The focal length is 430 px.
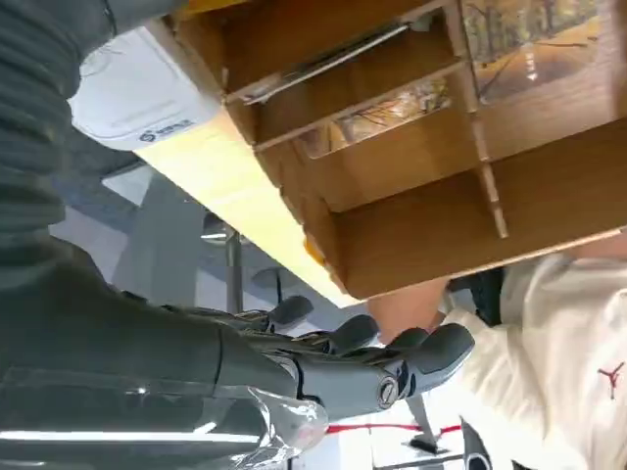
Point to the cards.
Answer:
[528,40]

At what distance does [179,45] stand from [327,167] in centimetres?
10.8

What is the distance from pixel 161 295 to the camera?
4.148ft

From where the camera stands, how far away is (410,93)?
0.757ft

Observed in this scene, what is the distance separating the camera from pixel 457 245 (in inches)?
9.80

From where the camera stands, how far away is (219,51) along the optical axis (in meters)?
0.20

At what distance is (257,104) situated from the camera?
0.698ft

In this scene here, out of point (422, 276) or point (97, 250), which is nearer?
point (422, 276)

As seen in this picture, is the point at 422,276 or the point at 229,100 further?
the point at 422,276

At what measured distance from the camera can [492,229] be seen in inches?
9.57

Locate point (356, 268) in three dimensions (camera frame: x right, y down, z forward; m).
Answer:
(0.028, 0.022, 0.271)

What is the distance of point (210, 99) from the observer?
0.26 metres

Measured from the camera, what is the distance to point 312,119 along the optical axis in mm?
197

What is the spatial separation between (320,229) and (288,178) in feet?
0.13

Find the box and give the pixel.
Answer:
[518,196]

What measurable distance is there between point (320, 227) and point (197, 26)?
124mm

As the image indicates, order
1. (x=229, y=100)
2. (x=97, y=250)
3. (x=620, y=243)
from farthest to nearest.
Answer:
1. (x=97, y=250)
2. (x=620, y=243)
3. (x=229, y=100)

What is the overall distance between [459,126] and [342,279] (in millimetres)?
118

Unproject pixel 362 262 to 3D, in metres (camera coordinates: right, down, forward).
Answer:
(0.032, 0.018, 0.271)
